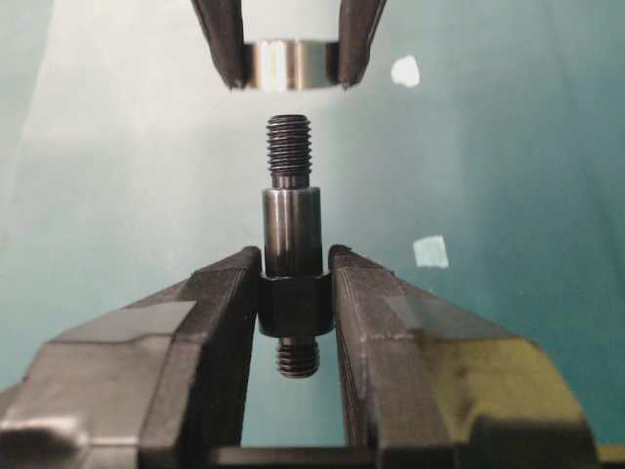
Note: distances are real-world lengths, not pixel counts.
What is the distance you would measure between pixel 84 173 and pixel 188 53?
7.3cm

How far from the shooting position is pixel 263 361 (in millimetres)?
225

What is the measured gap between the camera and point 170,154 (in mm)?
267

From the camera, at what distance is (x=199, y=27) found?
295 mm

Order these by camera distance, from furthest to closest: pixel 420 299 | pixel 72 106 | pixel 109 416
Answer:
1. pixel 72 106
2. pixel 420 299
3. pixel 109 416

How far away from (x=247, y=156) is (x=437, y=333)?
0.627 ft

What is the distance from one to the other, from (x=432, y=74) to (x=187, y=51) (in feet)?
0.365

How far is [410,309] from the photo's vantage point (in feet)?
0.316

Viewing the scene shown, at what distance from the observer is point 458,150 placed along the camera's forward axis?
0.824 ft

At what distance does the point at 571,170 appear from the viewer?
0.792ft

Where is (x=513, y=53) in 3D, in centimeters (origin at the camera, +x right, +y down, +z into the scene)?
(8.6, -8.0, 26.7)

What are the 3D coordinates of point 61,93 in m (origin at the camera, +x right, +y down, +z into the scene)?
(-0.112, -0.068, 0.288)

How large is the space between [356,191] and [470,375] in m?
0.181

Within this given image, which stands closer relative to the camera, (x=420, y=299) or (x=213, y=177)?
(x=420, y=299)

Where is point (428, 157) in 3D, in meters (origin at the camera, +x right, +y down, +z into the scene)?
(0.047, -0.034, 0.252)

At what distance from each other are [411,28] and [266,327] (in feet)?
0.581

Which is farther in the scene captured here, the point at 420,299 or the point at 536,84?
the point at 536,84

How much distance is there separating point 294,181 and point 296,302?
0.030m

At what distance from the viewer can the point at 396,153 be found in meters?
0.254

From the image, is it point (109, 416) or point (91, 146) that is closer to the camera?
point (109, 416)

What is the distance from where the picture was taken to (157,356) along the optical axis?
0.249 feet

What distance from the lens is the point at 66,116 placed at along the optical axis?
28.2cm

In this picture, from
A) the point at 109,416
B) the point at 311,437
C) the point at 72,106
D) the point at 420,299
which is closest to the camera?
the point at 109,416
